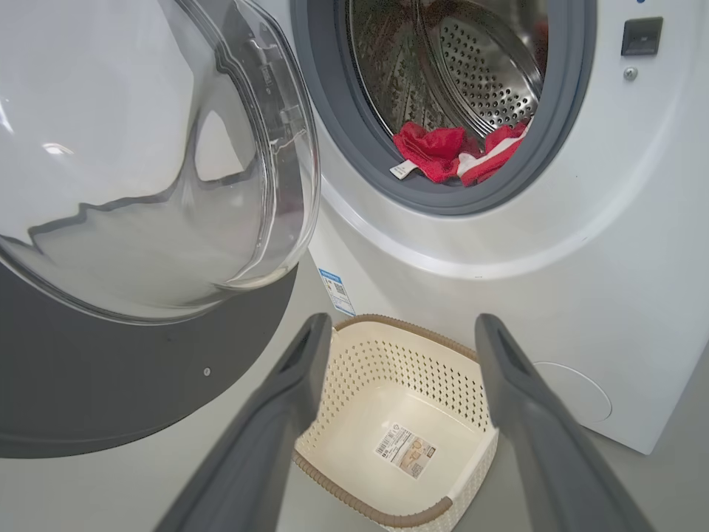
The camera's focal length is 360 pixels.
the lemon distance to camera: Lemon not found.
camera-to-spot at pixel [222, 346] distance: 35.2 centimeters.
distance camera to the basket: 56.7 centimeters.
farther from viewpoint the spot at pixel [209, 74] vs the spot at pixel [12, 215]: The spot at pixel [209, 74].
